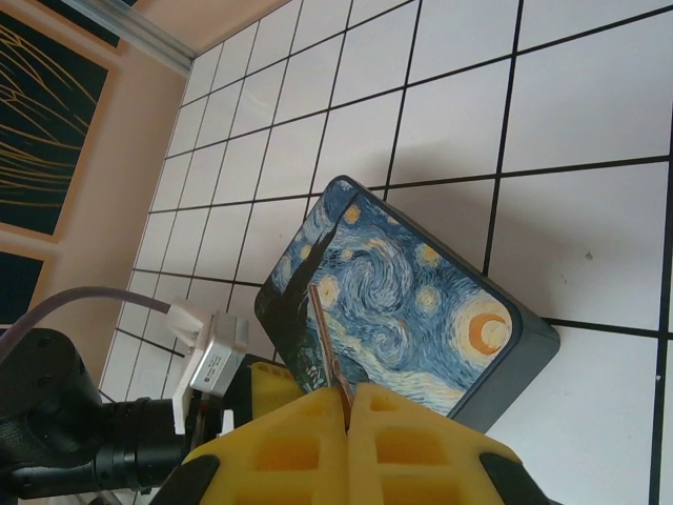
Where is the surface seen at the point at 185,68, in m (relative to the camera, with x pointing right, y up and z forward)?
(-0.297, 0.370, 0.813)

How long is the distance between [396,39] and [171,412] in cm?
38.6

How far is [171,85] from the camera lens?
800 mm

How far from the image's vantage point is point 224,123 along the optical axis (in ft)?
2.010

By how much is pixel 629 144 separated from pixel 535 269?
9.2 cm

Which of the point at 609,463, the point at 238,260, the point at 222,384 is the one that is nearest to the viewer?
the point at 609,463

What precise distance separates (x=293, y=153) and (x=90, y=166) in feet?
1.443

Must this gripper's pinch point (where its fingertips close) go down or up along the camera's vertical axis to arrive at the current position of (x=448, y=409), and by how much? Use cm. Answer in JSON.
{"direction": "down", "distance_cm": 4.1}

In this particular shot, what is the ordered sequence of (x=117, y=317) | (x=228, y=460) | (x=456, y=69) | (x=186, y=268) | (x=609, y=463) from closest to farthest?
(x=228, y=460)
(x=609, y=463)
(x=456, y=69)
(x=186, y=268)
(x=117, y=317)

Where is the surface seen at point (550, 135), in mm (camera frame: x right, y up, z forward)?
(147, 83, 282)

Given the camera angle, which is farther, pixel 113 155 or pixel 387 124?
pixel 113 155

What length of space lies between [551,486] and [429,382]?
9.8cm

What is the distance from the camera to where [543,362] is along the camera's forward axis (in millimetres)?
238

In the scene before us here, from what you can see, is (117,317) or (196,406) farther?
(117,317)

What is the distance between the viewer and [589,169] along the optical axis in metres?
0.259

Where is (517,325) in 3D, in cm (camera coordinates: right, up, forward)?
(8.4, -3.2, 19.1)

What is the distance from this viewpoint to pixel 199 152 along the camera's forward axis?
644mm

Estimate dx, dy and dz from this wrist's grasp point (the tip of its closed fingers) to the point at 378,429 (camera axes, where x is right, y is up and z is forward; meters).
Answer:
(0.005, 0.005, -0.022)

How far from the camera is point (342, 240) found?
27.9cm

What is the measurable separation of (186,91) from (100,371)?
0.515 meters

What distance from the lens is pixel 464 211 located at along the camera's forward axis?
12.24 inches

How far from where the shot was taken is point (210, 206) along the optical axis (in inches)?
22.62

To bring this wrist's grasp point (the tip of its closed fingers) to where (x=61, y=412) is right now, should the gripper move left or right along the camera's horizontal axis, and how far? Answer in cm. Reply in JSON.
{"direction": "left", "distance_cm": 15.1}

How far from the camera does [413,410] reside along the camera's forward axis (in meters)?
0.077

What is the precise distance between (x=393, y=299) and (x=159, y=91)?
741 millimetres

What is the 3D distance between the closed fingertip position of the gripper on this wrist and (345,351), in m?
0.161

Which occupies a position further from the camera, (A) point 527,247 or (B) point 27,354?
(A) point 527,247
